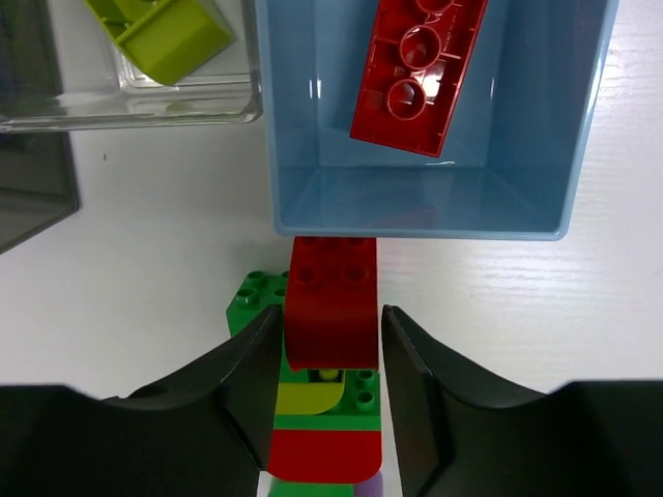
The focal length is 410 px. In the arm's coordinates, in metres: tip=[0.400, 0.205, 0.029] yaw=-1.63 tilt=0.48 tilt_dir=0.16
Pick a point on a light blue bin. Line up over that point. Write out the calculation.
Light blue bin: pixel (502, 180)
Spot straight below the gripper: (331, 312)
Gap right in the image ≈ 0.058 m
Gap up in the image ≈ 0.047 m
Image right, in the arm's axes = (cos(yaw), sin(yaw)) = (cos(-1.63), sin(-1.63)) = (-0.059, -0.998)
Image up, in the arm's axes = (-sin(yaw), cos(yaw)) = (0.998, -0.059)
Move = gap right × image right + gap up × image up = 0.058 × (-0.059, -0.998) + 0.047 × (0.998, -0.059) = (0.043, -0.061) m
New position = tip + move = (0.400, 0.205) + (0.043, -0.061) = (0.443, 0.144) m
Length of the move = √(0.043² + (-0.061)²) = 0.075 m
Lined up before the move (within 0.02 m)? 0.075 ≥ 0.02, so no
